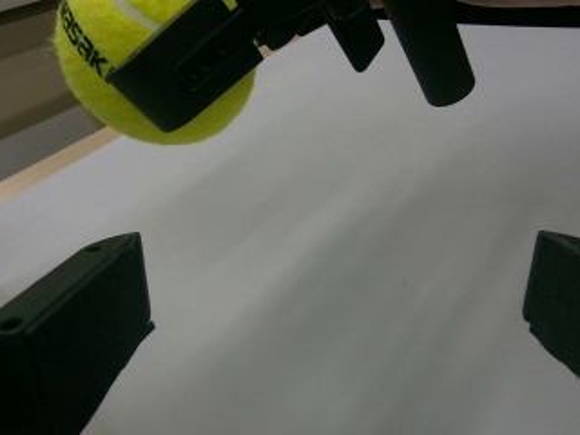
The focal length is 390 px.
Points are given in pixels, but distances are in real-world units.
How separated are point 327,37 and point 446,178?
1.382 ft

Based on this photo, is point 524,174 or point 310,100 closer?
point 524,174

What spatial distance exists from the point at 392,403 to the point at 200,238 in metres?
0.171

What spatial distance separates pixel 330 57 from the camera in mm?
545

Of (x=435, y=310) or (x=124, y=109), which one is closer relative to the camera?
(x=124, y=109)

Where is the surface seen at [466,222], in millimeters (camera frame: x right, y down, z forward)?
(118, 3, 258)

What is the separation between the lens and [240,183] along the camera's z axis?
0.333 meters

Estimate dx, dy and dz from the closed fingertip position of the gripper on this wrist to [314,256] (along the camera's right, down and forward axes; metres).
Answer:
(0.002, 0.019, 0.143)

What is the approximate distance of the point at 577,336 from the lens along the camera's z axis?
0.253 feet

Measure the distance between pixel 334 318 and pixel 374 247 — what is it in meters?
0.059

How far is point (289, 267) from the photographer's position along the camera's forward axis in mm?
251

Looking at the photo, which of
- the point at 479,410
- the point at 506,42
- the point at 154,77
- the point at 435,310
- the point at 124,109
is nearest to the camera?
the point at 154,77

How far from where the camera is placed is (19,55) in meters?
1.204

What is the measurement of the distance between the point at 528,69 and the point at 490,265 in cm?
31.5

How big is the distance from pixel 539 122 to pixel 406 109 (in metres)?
0.119

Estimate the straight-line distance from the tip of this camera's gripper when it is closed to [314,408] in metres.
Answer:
0.106

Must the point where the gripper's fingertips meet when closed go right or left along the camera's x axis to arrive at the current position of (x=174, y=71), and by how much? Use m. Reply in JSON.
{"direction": "left", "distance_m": 0.045}

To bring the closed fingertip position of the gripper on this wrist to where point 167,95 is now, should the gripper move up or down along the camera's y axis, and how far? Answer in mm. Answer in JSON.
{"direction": "up", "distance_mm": 40}

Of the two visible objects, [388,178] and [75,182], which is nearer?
[388,178]

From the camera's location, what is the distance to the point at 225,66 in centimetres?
10.8

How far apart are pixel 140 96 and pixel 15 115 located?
1.453 m

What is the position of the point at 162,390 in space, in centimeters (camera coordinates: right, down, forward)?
(-6.4, 8.7, 19.9)

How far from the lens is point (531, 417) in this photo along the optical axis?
162 mm

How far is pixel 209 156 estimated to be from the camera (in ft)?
1.238

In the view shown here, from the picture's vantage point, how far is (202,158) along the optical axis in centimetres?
37.5

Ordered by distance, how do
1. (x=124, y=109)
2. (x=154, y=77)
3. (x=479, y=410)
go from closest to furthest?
(x=154, y=77), (x=124, y=109), (x=479, y=410)

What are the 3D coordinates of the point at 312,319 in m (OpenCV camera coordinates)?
(0.013, 0.057, 0.218)
